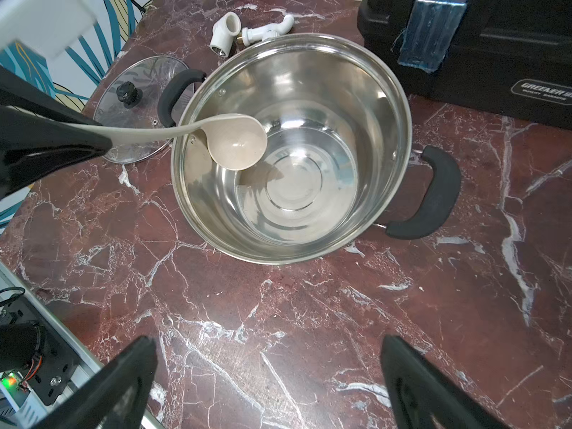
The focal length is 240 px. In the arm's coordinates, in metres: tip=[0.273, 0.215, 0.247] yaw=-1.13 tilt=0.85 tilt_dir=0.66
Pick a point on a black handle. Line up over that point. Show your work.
Black handle: at (432, 215)
Where the gripper would land: (310, 321)
Error right in the image ≈ 0.111 m
Error up in the image ≈ 0.080 m
Image right, in the arm's axes = (cos(yaw), sin(yaw)) = (cos(-1.13), sin(-1.13)) = (0.427, -0.904)
Image up, in the arm's axes = (-sin(yaw), cos(yaw)) = (0.904, 0.427)
Move = error right × image right + error up × image up = 0.111 × (0.427, -0.904) + 0.080 × (0.904, 0.427) = (0.120, -0.066) m
Goal = tip + move = (0.273, 0.215) + (0.120, -0.066) = (0.393, 0.149) m
Distance to move = √(0.120² + (-0.066)²) = 0.137 m
Lined up before moving (within 0.02 m)? 0.137 ≥ 0.02, so no
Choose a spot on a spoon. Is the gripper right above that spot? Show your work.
Spoon: at (236, 134)
Where the gripper would land: (310, 321)
Error right in the image ≈ -0.084 m
Error up in the image ≈ 0.227 m
Image right, in the arm's axes = (cos(yaw), sin(yaw)) = (cos(-1.13), sin(-1.13)) = (0.427, -0.904)
Image up, in the arm's axes = (-sin(yaw), cos(yaw)) = (0.904, 0.427)
Move = error right × image right + error up × image up = -0.084 × (0.427, -0.904) + 0.227 × (0.904, 0.427) = (0.169, 0.173) m
Goal = tip + move = (0.273, 0.215) + (0.169, 0.173) = (0.442, 0.388) m
Distance to move = √(0.169² + 0.173²) = 0.242 m
Lined up (within 0.02 m)? 0.242 ≥ 0.02, so no
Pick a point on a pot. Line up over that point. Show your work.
Pot: at (281, 212)
Where the gripper would land: (310, 321)
Error right in the image ≈ -0.034 m
Error up in the image ≈ 0.140 m
Image right, in the arm's axes = (cos(yaw), sin(yaw)) = (cos(-1.13), sin(-1.13)) = (0.427, -0.904)
Image up, in the arm's axes = (-sin(yaw), cos(yaw)) = (0.904, 0.427)
Move = error right × image right + error up × image up = -0.034 × (0.427, -0.904) + 0.140 × (0.904, 0.427) = (0.112, 0.091) m
Goal = tip + move = (0.273, 0.215) + (0.112, 0.091) = (0.385, 0.306) m
Distance to move = √(0.112² + 0.091²) = 0.144 m
Lined up before moving (within 0.02 m)? 0.144 ≥ 0.02, so no
